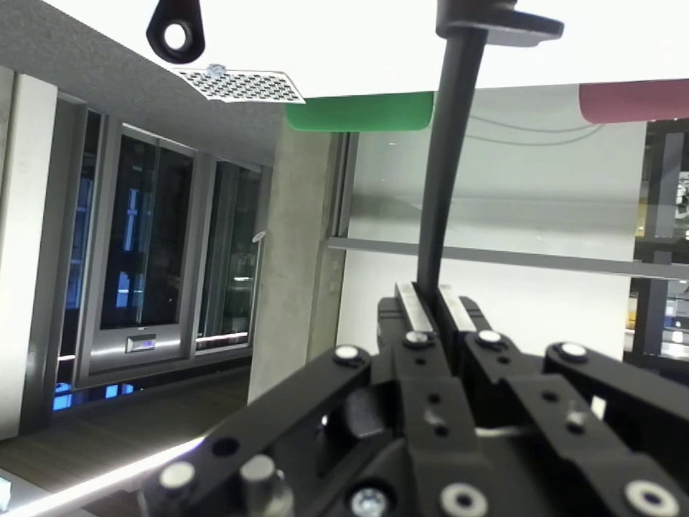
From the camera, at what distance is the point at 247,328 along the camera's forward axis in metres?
7.337

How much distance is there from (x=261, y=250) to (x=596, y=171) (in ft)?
19.569

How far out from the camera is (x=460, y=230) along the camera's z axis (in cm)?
202.5

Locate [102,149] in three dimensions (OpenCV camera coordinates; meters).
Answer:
(-2.409, -1.086, 4.836)

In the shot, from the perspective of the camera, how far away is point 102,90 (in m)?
3.906

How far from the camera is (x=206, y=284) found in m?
6.464

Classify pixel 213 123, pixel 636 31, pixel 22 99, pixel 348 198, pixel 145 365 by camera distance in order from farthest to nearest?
pixel 145 365
pixel 213 123
pixel 22 99
pixel 348 198
pixel 636 31

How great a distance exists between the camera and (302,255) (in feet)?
6.925

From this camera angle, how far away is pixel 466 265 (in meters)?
2.012

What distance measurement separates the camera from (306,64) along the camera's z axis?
1.120 metres

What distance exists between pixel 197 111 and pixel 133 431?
2.922 metres

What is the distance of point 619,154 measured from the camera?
1.779m

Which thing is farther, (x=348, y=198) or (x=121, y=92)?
(x=121, y=92)

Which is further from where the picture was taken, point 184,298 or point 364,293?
point 184,298

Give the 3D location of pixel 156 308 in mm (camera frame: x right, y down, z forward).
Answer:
(-2270, 601, 5858)

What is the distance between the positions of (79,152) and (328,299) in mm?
3355

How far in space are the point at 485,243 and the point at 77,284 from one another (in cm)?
427.9

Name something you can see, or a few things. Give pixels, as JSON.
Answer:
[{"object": "dark rod", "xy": [447, 144]}]
